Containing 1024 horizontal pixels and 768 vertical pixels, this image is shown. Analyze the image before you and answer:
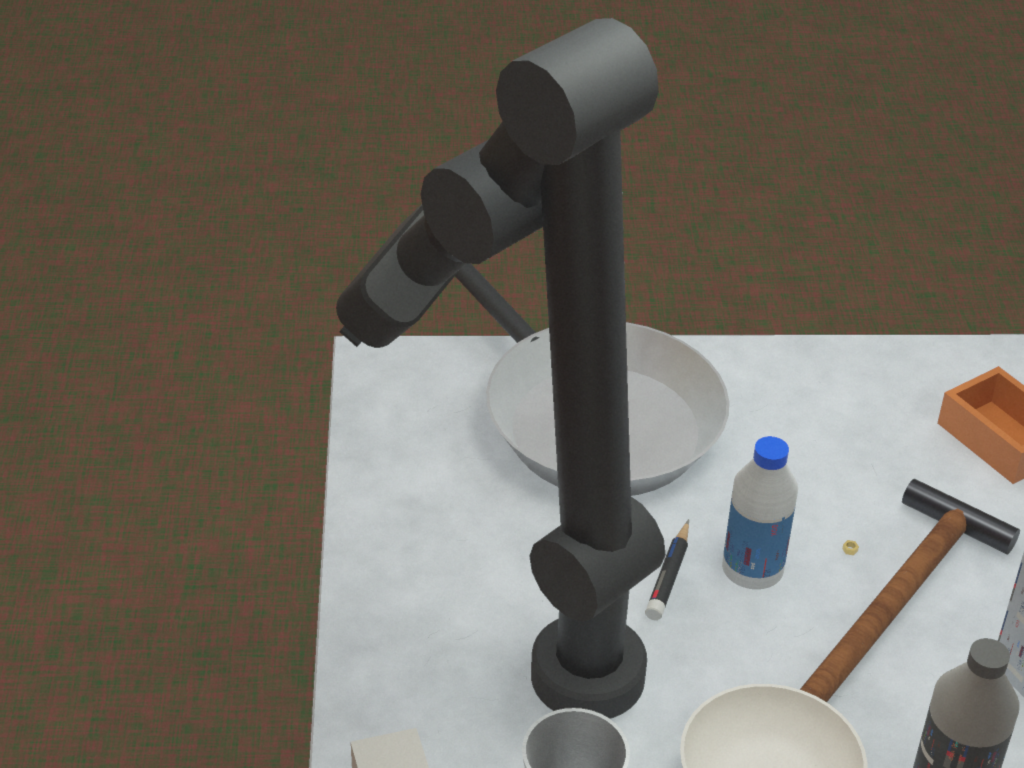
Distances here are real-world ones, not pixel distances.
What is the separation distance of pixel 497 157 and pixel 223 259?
1.867 m

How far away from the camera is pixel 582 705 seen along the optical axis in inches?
61.77

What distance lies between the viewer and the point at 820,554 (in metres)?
1.744

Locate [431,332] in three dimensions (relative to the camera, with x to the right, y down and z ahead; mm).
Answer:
(-129, -82, 2983)

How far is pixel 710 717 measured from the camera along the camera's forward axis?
1559 millimetres

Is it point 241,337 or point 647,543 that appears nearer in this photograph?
point 647,543

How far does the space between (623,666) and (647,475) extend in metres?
0.274

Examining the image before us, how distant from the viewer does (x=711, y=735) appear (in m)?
1.558

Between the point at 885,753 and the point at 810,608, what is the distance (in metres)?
0.169

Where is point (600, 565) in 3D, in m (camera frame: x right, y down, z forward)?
(0.070, 0.144, 1.475)

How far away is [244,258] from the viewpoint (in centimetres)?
311.8

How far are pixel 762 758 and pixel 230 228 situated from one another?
1.857m

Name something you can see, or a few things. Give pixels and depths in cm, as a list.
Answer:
- tray (989, 420): 183.1 cm
- marker (668, 574): 169.8 cm

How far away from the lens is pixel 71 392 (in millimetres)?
2851

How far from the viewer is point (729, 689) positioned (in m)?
1.566

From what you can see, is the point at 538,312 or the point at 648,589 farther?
the point at 538,312

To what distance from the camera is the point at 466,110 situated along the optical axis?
11.423 feet

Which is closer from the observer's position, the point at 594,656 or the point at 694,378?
the point at 594,656
